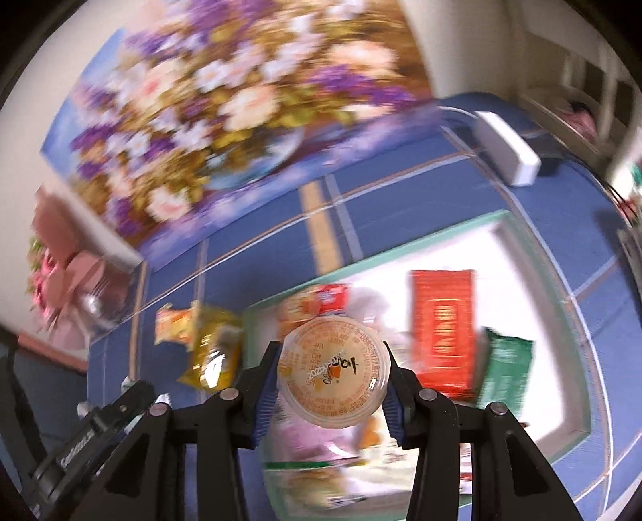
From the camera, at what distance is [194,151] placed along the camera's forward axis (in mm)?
274

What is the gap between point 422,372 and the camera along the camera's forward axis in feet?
0.583

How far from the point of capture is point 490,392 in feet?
0.455

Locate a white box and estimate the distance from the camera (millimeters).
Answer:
(507,150), 198 millimeters

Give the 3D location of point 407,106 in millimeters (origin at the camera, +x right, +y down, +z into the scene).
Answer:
(113, -242, 261)

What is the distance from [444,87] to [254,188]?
0.403 metres

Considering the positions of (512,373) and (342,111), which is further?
(342,111)

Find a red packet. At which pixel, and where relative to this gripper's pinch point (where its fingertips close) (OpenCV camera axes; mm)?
(441, 324), offset (98, 0, 61)

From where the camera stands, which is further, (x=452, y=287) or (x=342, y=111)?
(x=342, y=111)

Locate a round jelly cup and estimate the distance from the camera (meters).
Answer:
[334,380], 0.093 meters

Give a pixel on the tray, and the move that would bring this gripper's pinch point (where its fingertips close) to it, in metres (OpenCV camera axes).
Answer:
(533,280), offset (0.196, -0.038, 0.042)

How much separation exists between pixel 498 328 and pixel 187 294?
0.419 m

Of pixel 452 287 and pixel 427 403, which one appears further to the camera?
pixel 452 287

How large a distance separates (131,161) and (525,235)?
1.659ft

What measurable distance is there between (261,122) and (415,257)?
255mm

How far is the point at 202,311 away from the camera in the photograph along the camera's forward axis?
0.265 metres

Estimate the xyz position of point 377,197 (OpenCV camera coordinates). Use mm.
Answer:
(65, -105, 287)

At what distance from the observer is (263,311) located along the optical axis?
25.9 centimetres

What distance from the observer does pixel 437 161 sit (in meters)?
0.275

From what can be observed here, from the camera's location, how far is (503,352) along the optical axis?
5.78 inches

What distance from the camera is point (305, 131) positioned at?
284 millimetres
